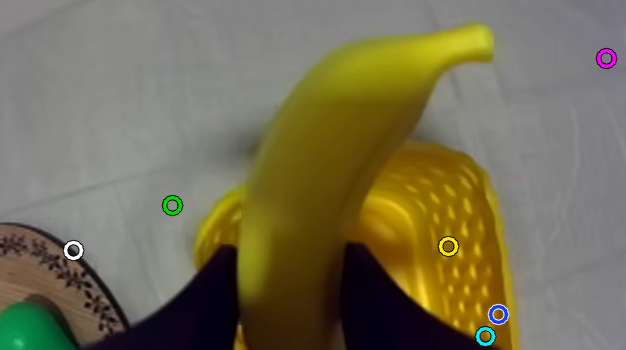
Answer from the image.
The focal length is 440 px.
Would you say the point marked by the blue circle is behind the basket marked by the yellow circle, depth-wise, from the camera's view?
no
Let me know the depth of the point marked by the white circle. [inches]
13.7
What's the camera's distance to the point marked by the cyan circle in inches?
10.6
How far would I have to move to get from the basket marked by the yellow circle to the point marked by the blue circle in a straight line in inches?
2.9
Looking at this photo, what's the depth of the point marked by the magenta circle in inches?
14.7
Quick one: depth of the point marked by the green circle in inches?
14.1
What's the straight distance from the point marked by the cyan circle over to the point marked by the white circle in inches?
13.6
